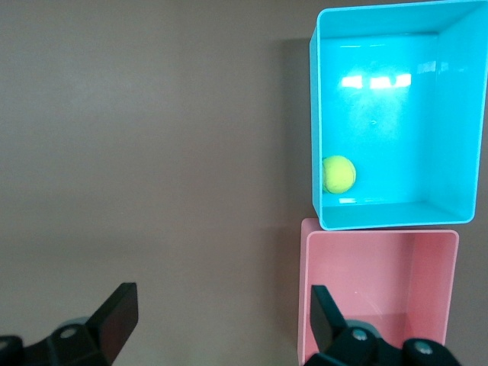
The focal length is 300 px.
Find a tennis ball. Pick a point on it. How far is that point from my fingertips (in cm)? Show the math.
Where the fingertips would meet: pixel (226, 291), depth ≈ 16.4 cm
Tennis ball: pixel (339, 171), depth ≈ 48.8 cm
Ahead = object depth − fingertip depth = 48.8 − 16.4 = 32.4 cm
Right of the fingertips ≈ 16.6 cm
Down from the fingertips ≈ -8.1 cm
Straight-line distance = √(ahead² + right² + down²) = √(32.4² + 16.6² + (-8.1)²) = 37.3 cm
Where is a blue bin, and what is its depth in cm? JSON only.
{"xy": [399, 70], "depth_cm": 50.8}
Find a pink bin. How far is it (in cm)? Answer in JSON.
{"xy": [389, 278], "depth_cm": 57.7}
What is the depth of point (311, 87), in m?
0.501
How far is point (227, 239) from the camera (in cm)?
56.5
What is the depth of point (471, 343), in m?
0.598
